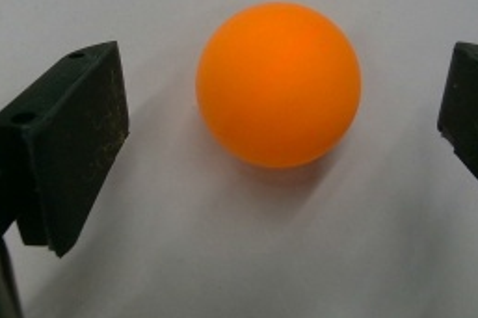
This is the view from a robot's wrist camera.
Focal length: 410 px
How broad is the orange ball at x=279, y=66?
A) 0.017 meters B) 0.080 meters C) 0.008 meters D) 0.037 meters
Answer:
D
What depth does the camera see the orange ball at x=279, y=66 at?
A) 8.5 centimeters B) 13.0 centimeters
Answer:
A
